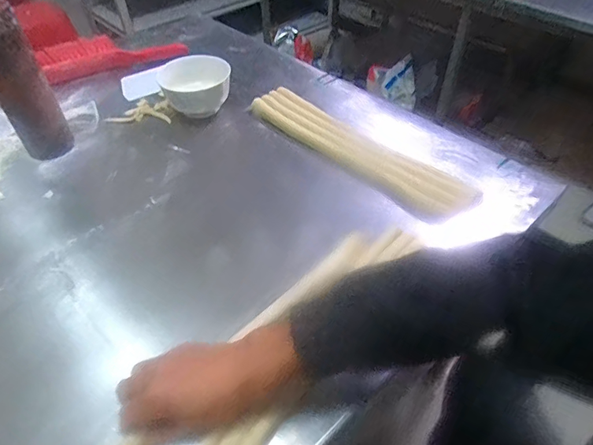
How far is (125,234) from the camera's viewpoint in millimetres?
618

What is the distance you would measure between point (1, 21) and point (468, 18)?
52.32 inches

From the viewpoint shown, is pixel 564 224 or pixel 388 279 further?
pixel 564 224

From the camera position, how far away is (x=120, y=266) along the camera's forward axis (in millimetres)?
604

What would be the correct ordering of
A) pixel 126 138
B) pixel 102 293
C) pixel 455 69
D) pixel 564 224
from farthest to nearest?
pixel 455 69
pixel 564 224
pixel 126 138
pixel 102 293

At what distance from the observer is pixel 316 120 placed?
770mm

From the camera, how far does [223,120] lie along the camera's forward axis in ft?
2.811

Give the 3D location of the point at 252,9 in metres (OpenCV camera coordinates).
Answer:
(-0.230, -1.106, 2.175)

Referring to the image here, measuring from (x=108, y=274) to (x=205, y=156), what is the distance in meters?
0.260

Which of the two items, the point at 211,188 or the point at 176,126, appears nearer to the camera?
the point at 211,188

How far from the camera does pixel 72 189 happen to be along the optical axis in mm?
684

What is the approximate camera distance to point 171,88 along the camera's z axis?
0.801 metres

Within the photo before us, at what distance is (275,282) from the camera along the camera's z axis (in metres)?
0.664

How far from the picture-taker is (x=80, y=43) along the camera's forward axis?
940 millimetres

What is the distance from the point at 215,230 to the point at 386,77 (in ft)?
4.380

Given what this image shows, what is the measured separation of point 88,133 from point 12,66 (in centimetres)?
17.5

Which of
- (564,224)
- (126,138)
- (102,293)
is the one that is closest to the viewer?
(102,293)

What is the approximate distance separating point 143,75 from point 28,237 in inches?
17.43

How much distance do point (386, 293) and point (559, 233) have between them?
1243 mm

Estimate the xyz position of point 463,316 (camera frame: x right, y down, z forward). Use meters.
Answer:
(0.149, 0.084, 0.374)

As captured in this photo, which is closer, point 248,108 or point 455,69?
point 248,108

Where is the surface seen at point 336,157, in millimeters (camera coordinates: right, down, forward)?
(68, -110, 709)

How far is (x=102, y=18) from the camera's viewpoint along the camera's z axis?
8.143 feet
